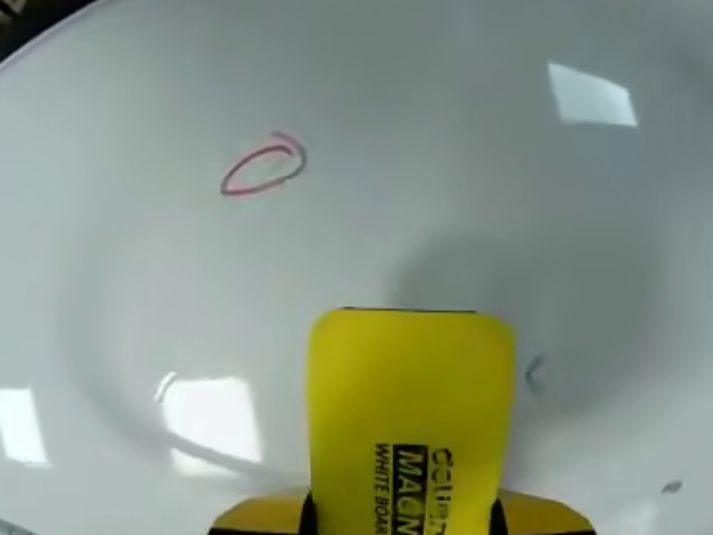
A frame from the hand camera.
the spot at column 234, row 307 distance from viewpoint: 16.1cm
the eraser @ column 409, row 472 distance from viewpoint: 7.9cm
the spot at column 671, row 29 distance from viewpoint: 15.9cm
